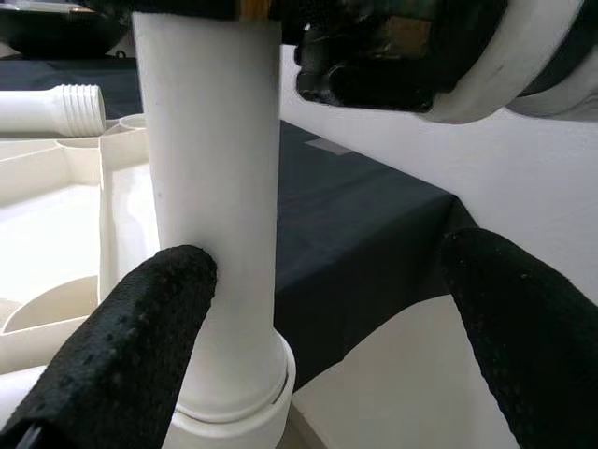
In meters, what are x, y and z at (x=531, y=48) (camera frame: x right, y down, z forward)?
(0.042, -0.032, 0.069)

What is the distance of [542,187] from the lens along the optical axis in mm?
331

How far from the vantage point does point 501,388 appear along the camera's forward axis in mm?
74

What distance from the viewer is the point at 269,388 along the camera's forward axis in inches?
4.98

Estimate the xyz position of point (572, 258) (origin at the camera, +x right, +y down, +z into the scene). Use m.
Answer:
(0.230, 0.029, 0.326)

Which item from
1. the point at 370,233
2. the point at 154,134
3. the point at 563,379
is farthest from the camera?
the point at 370,233

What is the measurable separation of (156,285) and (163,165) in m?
0.034

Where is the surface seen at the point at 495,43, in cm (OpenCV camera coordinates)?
(3.5, -3.3, 7.0)

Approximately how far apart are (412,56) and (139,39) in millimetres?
58

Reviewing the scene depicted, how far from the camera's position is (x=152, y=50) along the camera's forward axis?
0.080 m

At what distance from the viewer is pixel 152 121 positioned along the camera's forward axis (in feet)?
0.297

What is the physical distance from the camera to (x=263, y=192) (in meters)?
0.102

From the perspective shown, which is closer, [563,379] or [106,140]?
[563,379]

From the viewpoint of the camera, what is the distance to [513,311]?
0.238 feet

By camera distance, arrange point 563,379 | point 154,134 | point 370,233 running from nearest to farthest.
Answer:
point 563,379
point 154,134
point 370,233

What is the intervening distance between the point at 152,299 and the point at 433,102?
0.068m

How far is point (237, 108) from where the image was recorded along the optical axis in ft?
0.285

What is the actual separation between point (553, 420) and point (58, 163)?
37.5 cm

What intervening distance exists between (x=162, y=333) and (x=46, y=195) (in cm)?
31.2

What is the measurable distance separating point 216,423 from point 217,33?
109 mm

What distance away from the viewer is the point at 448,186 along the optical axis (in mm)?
405

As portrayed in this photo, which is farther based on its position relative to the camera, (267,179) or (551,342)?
(267,179)

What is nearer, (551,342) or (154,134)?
(551,342)
